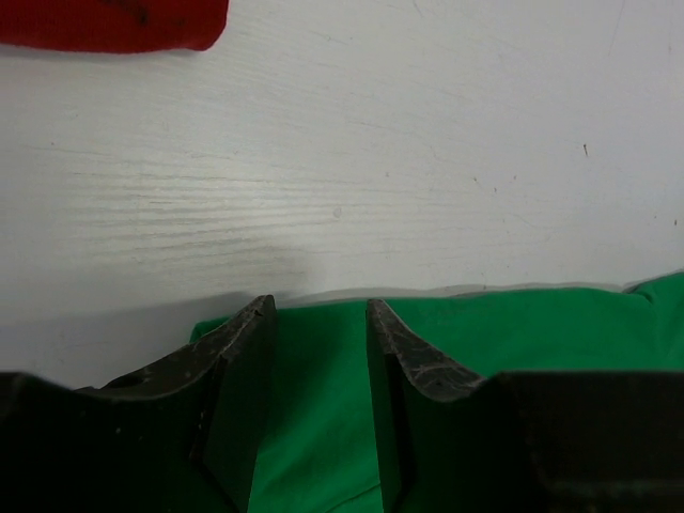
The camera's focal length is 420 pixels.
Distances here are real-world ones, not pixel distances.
- dist the spot at (246, 359) to the spot at (217, 277): 5.0 cm
- depth of the spot at (488, 267): 23.7 cm
- camera range to the spot at (623, 407): 3.3 cm
- depth order the spot at (246, 359) vs the spot at (217, 277) - farther: The spot at (217, 277)
- distance from camera to the spot at (407, 51): 18.9 cm
- distance the spot at (260, 103) to the spot at (623, 407): 14.4 cm
- distance from camera to the spot at (566, 141): 27.7 cm
